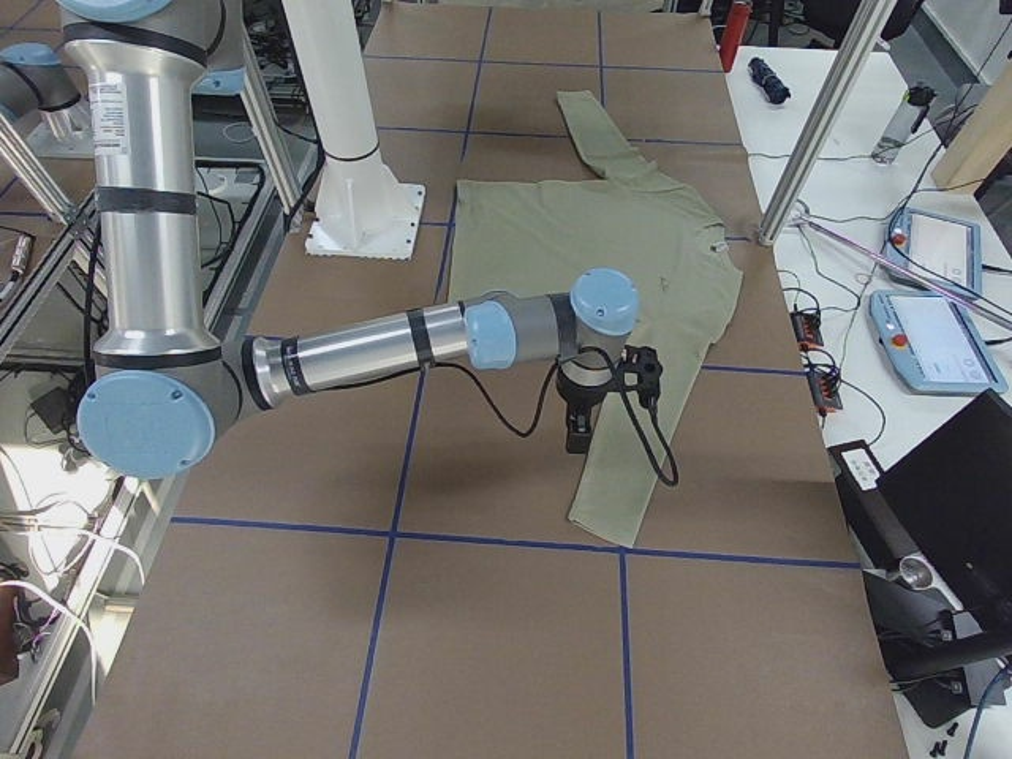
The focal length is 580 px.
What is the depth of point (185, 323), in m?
0.594
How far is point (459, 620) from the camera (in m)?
0.940
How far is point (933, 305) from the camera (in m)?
1.432
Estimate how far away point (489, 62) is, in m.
1.950
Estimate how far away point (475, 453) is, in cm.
111.1
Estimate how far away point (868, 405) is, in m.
1.295
